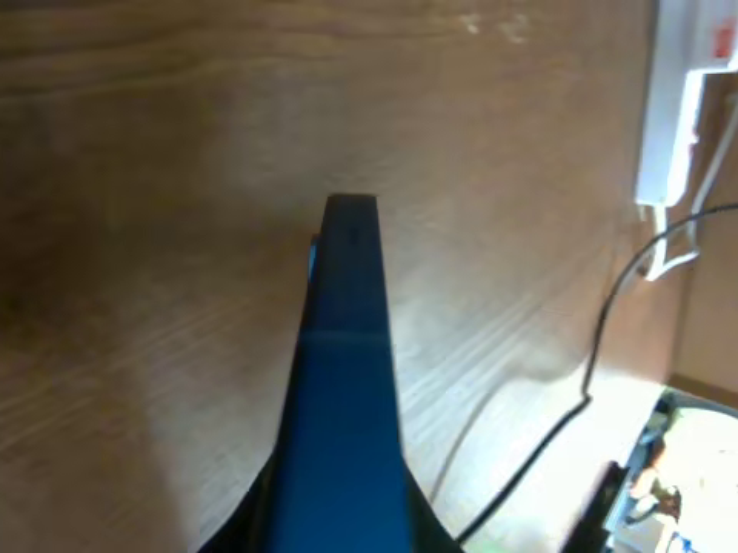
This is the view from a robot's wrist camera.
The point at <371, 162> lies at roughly 16.2 centimeters from the camera.
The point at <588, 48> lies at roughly 28.1 centimeters from the camera.
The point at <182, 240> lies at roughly 11.6 centimeters from the camera.
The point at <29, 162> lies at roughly 9.0 centimeters from the camera.
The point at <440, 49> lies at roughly 17.8 centimeters from the camera.
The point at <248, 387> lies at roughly 14.1 centimeters from the camera.
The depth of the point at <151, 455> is 12.1 centimeters.
